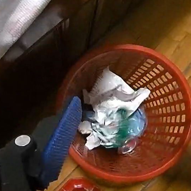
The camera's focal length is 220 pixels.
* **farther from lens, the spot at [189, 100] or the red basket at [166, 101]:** the red basket at [166, 101]
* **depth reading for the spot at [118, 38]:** 26.0 in
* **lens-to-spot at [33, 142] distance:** 3.5 in
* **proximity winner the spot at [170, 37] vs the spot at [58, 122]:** the spot at [58, 122]
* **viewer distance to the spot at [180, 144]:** 17.8 in
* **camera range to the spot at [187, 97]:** 17.6 in
